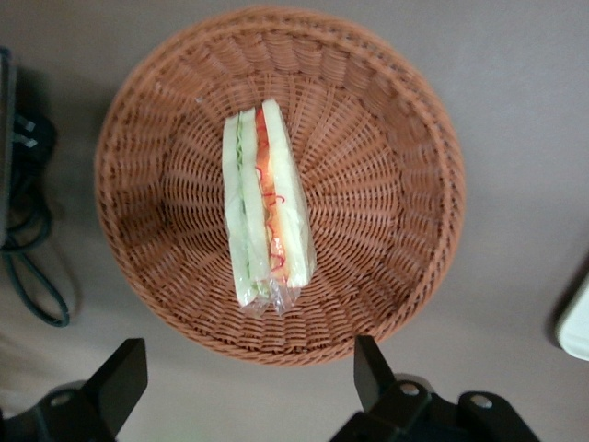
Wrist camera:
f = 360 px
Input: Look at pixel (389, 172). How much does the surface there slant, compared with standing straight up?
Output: 77 deg
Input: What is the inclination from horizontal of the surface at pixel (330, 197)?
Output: 10 deg
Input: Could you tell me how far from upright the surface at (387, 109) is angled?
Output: 28 deg
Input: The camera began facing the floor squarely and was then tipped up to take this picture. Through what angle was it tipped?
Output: 20 deg
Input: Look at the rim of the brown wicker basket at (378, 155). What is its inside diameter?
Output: 10.8 inches
